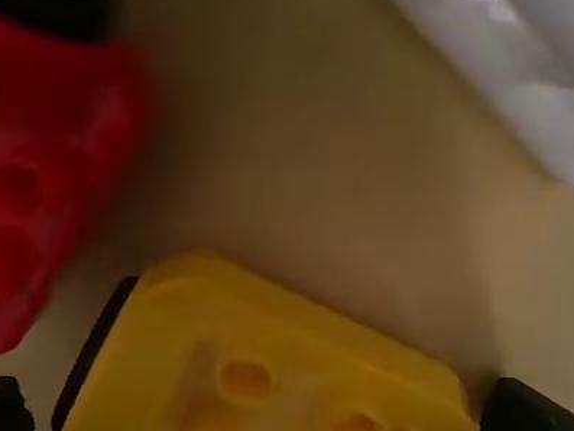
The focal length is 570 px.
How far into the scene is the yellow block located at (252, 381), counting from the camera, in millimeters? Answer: 83 millimeters
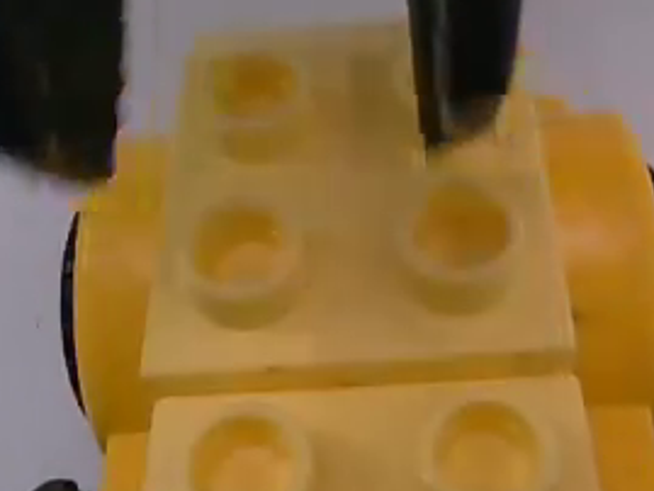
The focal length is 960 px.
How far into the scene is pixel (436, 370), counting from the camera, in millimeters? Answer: 71 millimeters
